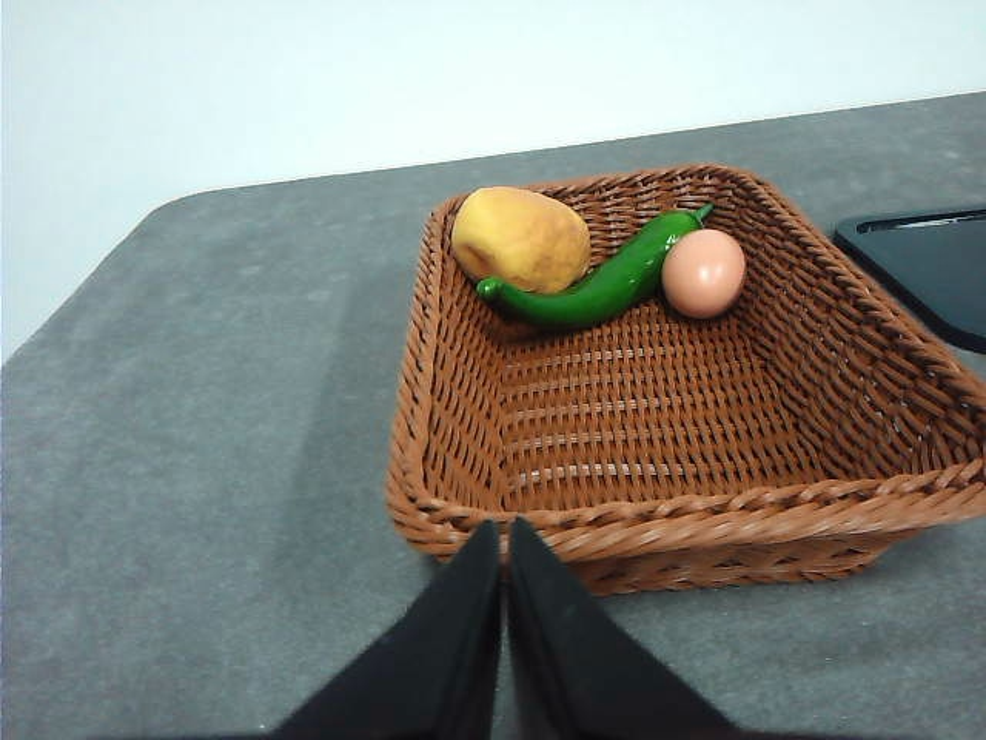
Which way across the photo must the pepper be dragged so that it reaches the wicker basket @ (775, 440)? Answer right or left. right
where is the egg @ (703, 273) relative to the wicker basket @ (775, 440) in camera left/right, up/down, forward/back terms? left: 14 mm; up: 79 mm; forward: 60 mm
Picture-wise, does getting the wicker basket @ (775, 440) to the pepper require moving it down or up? up
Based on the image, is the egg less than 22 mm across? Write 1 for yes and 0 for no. 0
